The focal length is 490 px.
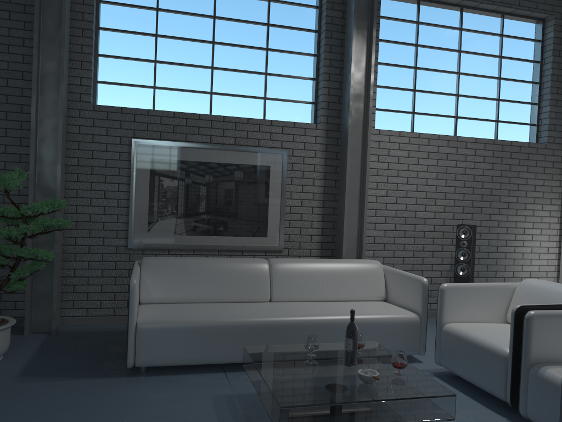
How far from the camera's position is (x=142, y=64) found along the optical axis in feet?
15.4

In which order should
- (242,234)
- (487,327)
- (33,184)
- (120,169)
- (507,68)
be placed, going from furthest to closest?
1. (507,68)
2. (242,234)
3. (120,169)
4. (33,184)
5. (487,327)

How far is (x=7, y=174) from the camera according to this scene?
3.03m

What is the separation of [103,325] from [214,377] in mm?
1646

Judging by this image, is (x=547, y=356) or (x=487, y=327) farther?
(x=487, y=327)

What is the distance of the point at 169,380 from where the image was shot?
321cm

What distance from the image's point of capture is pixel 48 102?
4.11 metres

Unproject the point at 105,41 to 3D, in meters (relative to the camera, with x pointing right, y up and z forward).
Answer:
(-1.65, 1.60, 4.59)

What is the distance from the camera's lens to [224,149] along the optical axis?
4697 millimetres

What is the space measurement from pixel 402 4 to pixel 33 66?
3.79 meters

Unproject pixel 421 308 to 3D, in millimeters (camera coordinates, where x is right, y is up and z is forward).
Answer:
(1091, -758, 3786)

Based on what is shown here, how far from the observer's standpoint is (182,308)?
11.9 feet

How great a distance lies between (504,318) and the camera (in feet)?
12.1

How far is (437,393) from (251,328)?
4.65ft

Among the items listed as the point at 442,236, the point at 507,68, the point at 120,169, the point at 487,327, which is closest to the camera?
the point at 487,327

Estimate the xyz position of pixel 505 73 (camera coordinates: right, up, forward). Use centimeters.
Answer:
(264, 161, 573)

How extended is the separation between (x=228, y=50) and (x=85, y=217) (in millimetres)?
2132

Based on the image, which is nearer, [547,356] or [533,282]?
[547,356]

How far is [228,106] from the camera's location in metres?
4.91

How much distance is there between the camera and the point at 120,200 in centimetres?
449

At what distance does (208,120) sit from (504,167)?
3.38m

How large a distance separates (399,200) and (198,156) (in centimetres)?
218
